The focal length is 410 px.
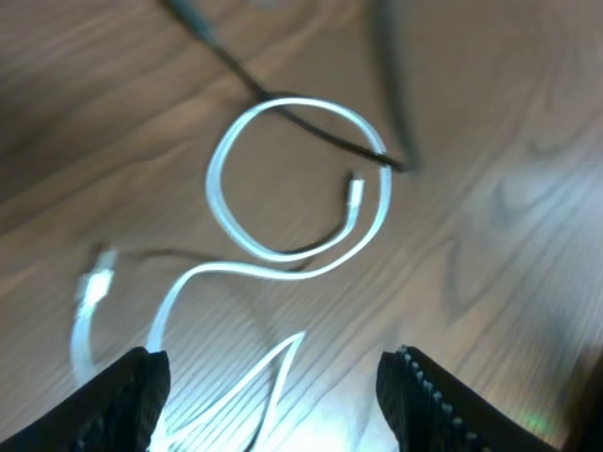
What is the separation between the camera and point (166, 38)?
0.239 metres

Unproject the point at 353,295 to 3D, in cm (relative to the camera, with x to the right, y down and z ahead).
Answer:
(3.4, 4.7, 27.6)

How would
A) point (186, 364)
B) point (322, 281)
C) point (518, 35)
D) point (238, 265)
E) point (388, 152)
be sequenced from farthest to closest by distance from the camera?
point (518, 35), point (388, 152), point (322, 281), point (238, 265), point (186, 364)

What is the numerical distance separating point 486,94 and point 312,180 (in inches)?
7.67

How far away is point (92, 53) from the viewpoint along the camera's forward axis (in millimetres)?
219

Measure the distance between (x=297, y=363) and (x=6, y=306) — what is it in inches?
6.31

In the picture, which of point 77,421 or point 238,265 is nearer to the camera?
point 77,421

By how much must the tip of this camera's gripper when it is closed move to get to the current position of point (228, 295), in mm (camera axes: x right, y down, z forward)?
(-37, 7, 143)

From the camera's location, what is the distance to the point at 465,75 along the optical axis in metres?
0.352

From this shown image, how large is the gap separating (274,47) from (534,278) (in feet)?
0.936

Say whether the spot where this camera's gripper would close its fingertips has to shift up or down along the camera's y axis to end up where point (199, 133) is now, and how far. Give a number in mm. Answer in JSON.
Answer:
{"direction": "up", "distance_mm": 89}

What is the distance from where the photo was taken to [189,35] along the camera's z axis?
24.6 centimetres

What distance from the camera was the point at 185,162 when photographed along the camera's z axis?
0.236 metres

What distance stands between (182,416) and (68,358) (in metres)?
0.068

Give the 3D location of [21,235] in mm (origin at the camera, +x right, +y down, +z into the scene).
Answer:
(-140, 5, 194)

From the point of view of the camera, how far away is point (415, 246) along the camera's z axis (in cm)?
30.4

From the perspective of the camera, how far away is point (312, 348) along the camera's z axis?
0.258 meters

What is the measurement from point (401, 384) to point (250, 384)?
0.161m

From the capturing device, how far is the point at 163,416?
21.4 cm

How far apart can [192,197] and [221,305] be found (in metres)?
0.065

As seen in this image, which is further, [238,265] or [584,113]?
[584,113]

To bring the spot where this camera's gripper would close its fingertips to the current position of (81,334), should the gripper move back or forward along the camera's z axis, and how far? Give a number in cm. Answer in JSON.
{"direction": "forward", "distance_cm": 10.6}

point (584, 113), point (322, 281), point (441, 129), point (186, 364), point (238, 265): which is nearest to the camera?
point (186, 364)

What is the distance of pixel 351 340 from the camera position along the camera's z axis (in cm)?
27.1

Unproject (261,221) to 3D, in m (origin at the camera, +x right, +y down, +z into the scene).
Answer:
(-0.025, -0.003, 0.253)

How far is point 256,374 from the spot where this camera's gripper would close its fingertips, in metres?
0.156

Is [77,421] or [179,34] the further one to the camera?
[179,34]
